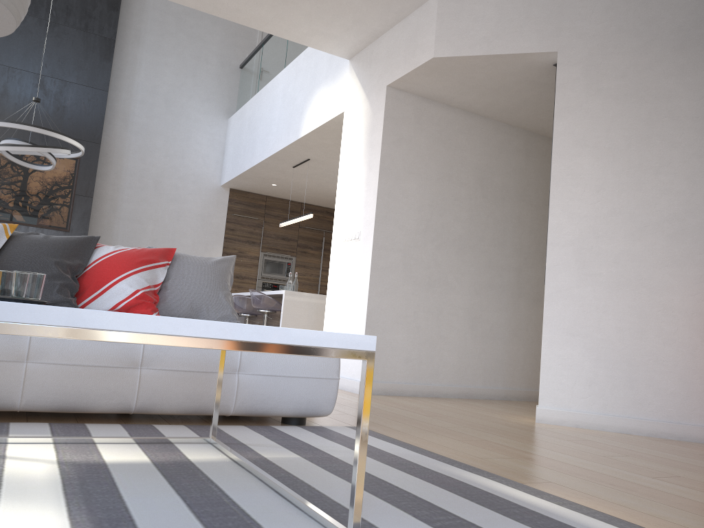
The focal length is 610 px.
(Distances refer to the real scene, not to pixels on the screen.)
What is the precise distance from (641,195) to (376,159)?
2.02 metres

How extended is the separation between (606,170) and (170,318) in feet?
11.7

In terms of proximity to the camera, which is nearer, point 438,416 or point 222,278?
point 222,278

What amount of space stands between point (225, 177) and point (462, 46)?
5388 mm

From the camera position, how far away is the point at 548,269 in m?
4.00

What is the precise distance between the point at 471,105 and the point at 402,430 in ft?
10.6

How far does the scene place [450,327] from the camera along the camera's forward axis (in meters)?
5.17

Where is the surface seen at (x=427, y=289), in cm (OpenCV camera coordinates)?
(63, 21, 508)

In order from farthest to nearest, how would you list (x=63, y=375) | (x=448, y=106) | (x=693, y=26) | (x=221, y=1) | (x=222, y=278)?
1. (x=448, y=106)
2. (x=221, y=1)
3. (x=693, y=26)
4. (x=222, y=278)
5. (x=63, y=375)

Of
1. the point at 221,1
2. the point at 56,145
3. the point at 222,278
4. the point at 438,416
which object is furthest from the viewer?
the point at 56,145

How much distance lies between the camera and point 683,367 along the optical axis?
3.70 m

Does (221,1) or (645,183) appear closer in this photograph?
(645,183)

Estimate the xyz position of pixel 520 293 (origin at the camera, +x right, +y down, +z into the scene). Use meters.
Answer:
(1.54, 0.27, 5.57)

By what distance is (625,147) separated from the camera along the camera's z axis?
3970mm

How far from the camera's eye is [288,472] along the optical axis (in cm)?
185

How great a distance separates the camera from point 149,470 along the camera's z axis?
5.65 ft

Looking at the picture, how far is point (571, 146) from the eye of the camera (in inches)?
160

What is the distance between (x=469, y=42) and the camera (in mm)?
4372

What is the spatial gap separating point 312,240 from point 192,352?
24.2ft

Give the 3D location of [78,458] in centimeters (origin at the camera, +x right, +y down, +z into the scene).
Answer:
(-80, 57, 179)

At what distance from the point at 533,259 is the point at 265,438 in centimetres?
392

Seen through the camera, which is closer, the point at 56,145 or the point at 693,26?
the point at 693,26

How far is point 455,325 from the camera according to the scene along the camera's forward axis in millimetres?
5197
